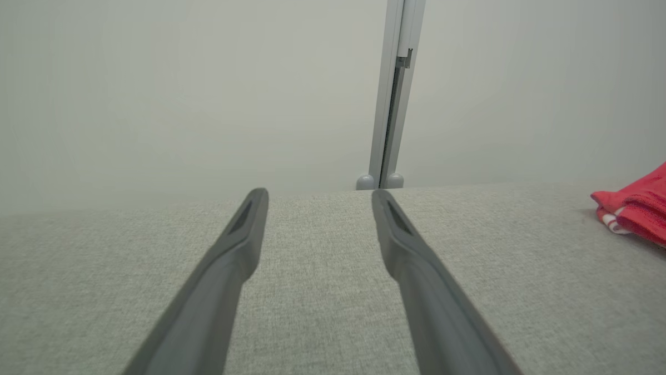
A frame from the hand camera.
the grey post @ (389, 97)–the surface at (543, 196) distance (millimeters): 323
the surface at (338, 69)–the surface at (326, 113) distance (millimeters): 85
the surface at (167, 60)–the surface at (70, 65) distance (millimeters): 158
the surface at (482, 19)–the surface at (313, 169) distance (millimeters): 435
the surface at (338, 69) vs the surface at (313, 169) farther: surface at (313, 169)
the surface at (482, 19) depth from viewpoint (millimeters): 492
the grey post @ (389, 97) depth (millimeters): 541
the surface at (70, 65) distance from lens (millimeters): 414
